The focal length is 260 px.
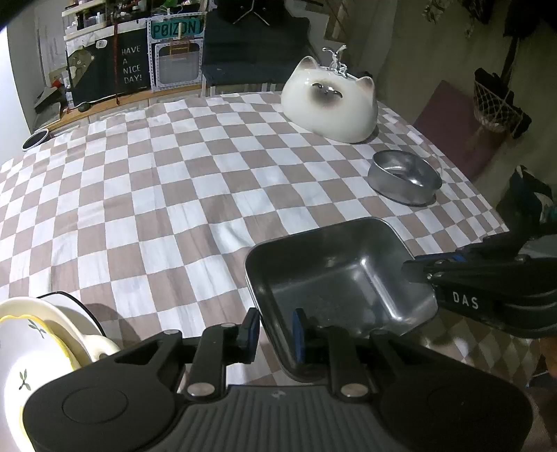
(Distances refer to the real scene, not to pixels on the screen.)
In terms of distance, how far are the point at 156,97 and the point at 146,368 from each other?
2083 millimetres

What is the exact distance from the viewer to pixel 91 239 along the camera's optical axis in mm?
231

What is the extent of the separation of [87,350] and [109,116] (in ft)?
6.714

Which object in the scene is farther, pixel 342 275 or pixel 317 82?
pixel 317 82

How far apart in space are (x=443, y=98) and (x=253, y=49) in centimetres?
162.6

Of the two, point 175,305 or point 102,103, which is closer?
point 175,305

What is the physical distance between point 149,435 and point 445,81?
8.571 ft

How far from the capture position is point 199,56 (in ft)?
4.574

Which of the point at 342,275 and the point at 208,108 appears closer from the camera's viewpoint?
the point at 342,275

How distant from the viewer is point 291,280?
0.722ft

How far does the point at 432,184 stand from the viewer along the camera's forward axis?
34.0 centimetres

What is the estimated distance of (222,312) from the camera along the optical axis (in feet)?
0.710

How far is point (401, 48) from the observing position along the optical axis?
1.791 metres

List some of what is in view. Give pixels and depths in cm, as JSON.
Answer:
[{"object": "NICE DAY", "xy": [131, 66], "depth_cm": 126.2}, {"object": "square steel tray", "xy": [334, 278], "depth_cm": 22.8}]

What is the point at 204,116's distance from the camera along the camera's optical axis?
39.1 centimetres

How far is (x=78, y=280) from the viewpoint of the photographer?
0.664ft

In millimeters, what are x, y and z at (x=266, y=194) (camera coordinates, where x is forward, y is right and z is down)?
(304, -14, -70)

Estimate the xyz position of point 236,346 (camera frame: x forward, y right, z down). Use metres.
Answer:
(0.097, -0.016, 0.036)
